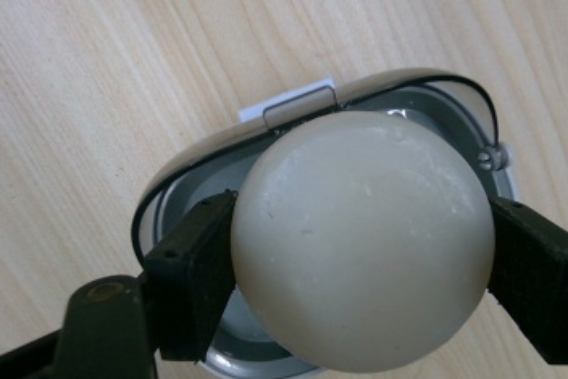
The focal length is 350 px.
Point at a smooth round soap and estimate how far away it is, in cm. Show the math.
Location: (362, 231)
Edges: (231, 242), (492, 242)
Apparent size = 492 - 231 = 261 px
Physical size: about 6.1 cm
Depth = focal length * physical size / apparent size = 350 * 6.1 / 261 = 8.2 cm
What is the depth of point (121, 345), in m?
0.052
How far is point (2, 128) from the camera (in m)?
0.141
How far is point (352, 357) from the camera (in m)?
0.081
